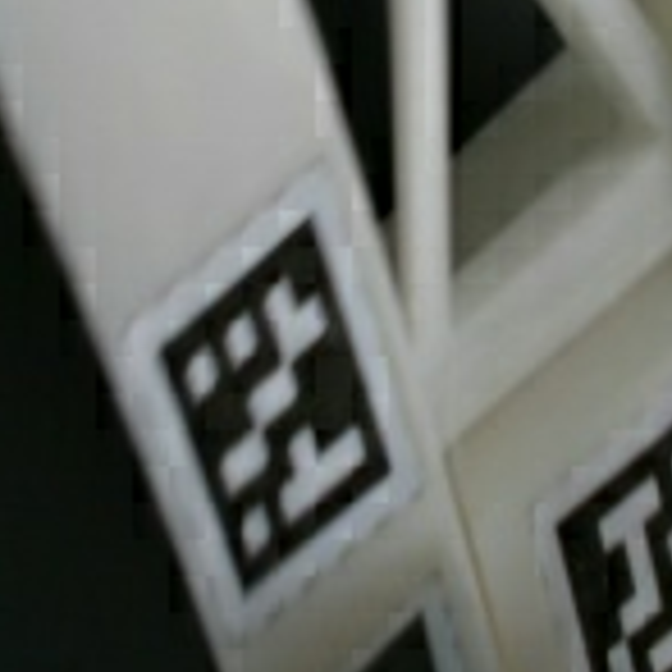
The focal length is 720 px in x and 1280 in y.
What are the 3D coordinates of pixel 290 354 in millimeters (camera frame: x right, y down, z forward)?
(-5, 1, 86)

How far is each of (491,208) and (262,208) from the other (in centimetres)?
3.7

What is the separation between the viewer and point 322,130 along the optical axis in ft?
0.269

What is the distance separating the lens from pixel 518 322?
95 mm

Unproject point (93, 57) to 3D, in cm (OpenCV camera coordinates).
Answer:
(-2.6, -1.7, 7.9)

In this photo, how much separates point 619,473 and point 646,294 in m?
0.014

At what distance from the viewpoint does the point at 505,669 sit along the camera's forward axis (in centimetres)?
9.3

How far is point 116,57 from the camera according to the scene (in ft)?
0.260

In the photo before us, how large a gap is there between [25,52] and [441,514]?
0.056 meters

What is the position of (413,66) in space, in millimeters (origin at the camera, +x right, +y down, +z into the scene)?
(10, -19, 90)

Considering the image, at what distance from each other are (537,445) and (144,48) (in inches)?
2.17

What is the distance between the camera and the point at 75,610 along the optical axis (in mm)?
186

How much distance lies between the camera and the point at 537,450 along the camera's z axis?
0.092m

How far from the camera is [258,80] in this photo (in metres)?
0.081

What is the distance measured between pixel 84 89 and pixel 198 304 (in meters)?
0.018

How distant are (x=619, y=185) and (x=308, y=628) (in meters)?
0.052

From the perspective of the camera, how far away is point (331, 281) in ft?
0.278

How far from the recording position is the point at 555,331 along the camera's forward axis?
0.096m
